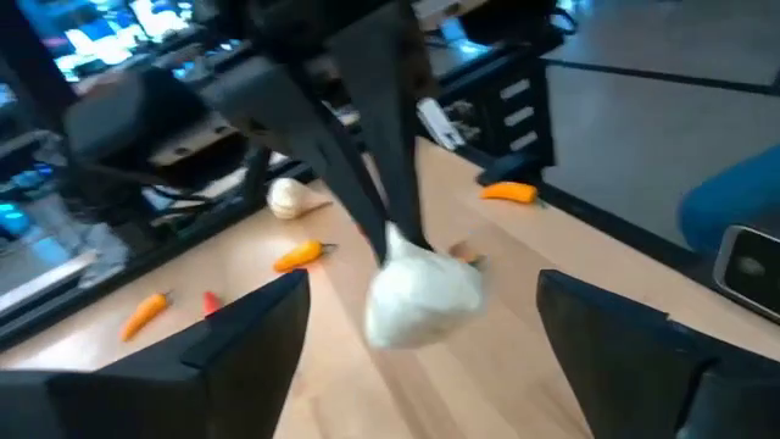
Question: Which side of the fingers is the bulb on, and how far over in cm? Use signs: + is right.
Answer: -0.3

